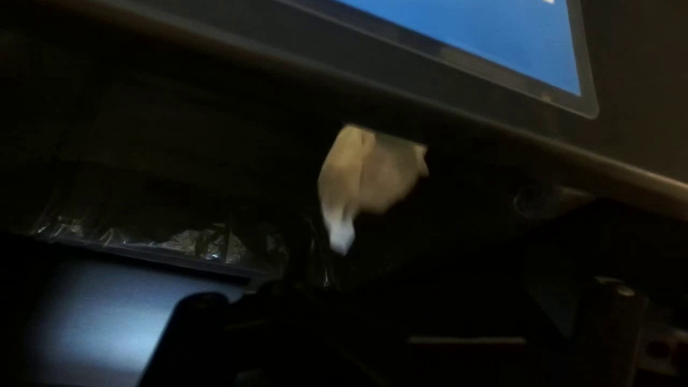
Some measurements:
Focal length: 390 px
Depth estimate for the spot at pixel (123, 197), please.
[A] 439 millimetres [B] 852 millimetres [C] 1654 millimetres
A
Camera-to-spot at pixel (654, 75) range?
[A] 149 millimetres [B] 430 millimetres [C] 254 millimetres
A
Which of the spot at pixel (228, 228) and the spot at pixel (558, 62) is at the greater distance from the camera?
[A] the spot at pixel (228, 228) [B] the spot at pixel (558, 62)
A
I want to know how far the spot at pixel (138, 176) is from the camera.
[A] 981 millimetres [B] 449 millimetres
B
What's the camera depth reading for the spot at pixel (198, 229)?
[A] 311 millimetres [B] 458 millimetres
B
